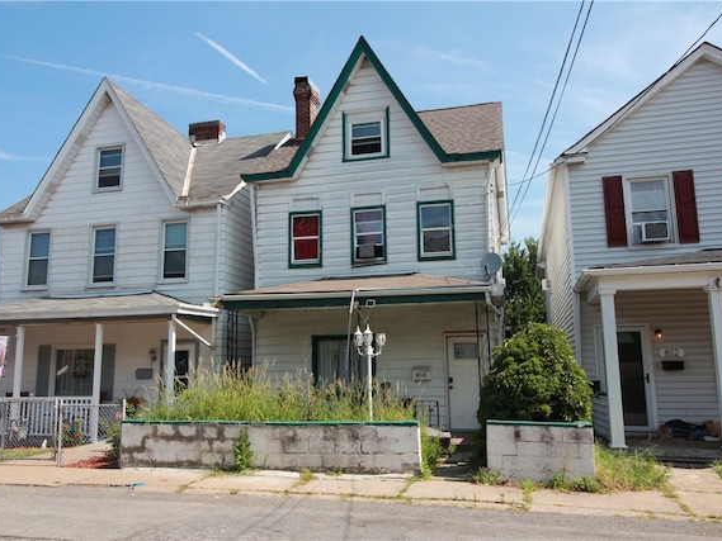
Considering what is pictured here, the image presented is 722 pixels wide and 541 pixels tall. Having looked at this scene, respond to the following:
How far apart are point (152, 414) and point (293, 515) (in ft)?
14.6

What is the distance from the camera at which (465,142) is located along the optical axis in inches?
599

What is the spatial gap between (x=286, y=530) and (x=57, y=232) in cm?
1394

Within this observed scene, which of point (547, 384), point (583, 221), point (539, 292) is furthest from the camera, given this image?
point (539, 292)

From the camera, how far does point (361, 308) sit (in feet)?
46.3

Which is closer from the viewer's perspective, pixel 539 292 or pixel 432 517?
pixel 432 517

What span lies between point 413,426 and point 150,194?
11005 mm

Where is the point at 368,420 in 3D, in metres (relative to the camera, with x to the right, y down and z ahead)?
(0.12, 2.44, 9.87)

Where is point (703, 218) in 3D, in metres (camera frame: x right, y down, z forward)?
(7.44, -1.13, 13.32)

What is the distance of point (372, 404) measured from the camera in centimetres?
1011

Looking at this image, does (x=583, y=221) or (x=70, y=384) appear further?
(x=70, y=384)

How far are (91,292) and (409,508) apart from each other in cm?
1247

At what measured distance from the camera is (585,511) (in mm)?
7331

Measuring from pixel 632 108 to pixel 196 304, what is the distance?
37.9 feet

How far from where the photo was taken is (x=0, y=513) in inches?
288

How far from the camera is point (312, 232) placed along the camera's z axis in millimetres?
15582

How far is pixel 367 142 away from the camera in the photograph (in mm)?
15576

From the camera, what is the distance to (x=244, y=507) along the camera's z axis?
758cm

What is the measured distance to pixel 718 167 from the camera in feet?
44.0

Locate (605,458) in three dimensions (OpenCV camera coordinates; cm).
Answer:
(371, 284, 925)

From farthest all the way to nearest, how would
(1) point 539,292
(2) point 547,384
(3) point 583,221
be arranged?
(1) point 539,292 > (3) point 583,221 > (2) point 547,384

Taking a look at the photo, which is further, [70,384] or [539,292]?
[539,292]

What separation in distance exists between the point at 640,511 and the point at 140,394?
41.2 feet
